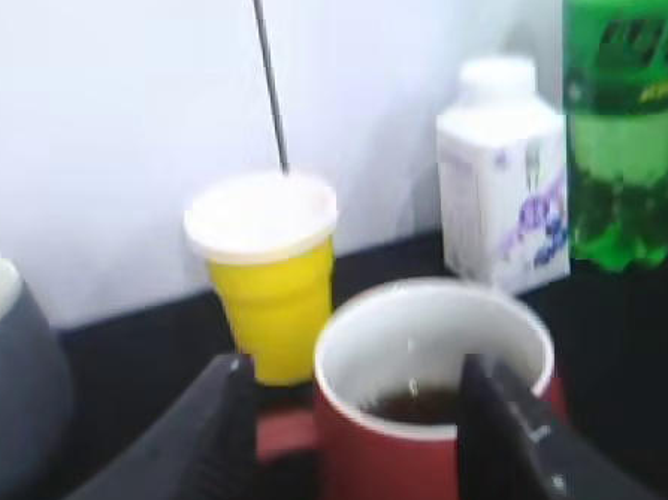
Taking depth into account, the surface at (286, 35) and the surface at (232, 12) are 1.2in apart.
The surface at (144, 482) lies at roughly 2.9in from the camera.
The surface at (413, 336) and the surface at (144, 482) sit about 8.1in from each other.
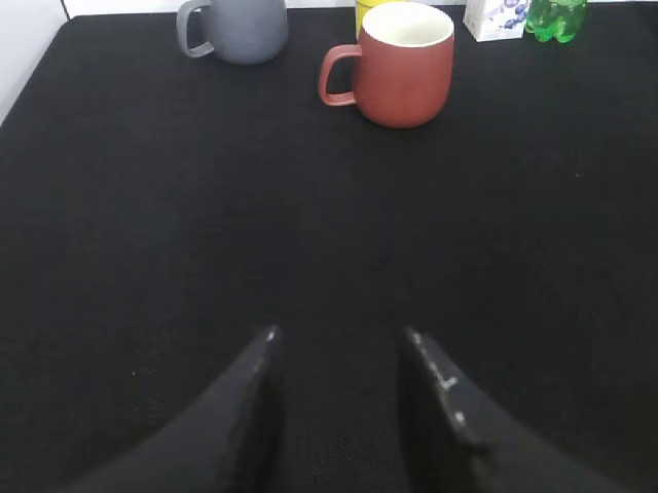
Taking depth into account, the surface at (472, 346) and the surface at (44, 123) are 16.0in apart.
The surface at (542, 227) lies at roughly 14.7in from the camera.
The surface at (549, 380) and the surface at (542, 227) sit about 4.9in from each other.
